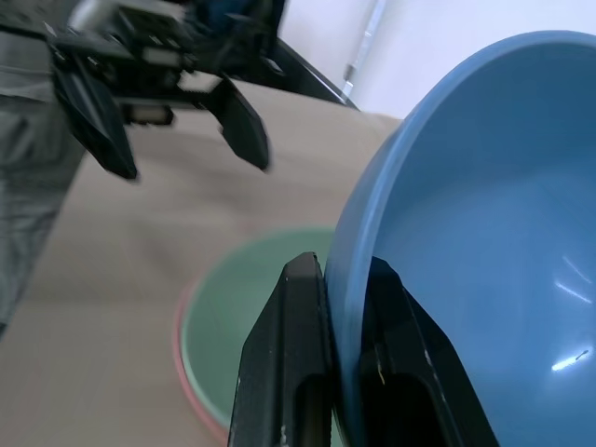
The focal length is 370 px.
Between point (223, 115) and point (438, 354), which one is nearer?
point (438, 354)

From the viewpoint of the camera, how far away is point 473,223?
12.7 cm

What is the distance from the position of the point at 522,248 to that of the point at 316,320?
0.358 ft

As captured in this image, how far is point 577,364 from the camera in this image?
136mm

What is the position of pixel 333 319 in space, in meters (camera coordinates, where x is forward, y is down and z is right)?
(0.066, 0.018, 0.007)

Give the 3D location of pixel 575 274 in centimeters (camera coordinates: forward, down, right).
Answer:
(13.9, 2.0, 10.8)

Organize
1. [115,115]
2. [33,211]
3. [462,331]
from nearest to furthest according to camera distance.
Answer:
1. [462,331]
2. [115,115]
3. [33,211]

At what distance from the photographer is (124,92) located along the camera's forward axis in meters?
0.206

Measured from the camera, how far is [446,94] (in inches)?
2.69

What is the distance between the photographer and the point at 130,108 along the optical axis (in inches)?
8.47

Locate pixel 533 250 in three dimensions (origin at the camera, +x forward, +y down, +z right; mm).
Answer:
(137, 11, 90)

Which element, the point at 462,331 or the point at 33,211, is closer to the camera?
the point at 462,331

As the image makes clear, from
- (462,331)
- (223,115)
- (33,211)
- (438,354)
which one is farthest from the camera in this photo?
(33,211)

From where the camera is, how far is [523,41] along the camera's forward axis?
7.3 centimetres

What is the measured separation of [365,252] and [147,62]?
0.191m

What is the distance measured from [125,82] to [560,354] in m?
0.241

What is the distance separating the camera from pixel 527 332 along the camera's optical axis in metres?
0.138

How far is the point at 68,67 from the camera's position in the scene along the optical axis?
175 mm

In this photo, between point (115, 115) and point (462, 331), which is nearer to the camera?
point (462, 331)

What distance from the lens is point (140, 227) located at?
0.295m

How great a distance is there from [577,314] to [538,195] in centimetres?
5.0

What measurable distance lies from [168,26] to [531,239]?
0.216 meters

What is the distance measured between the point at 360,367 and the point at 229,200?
0.976ft
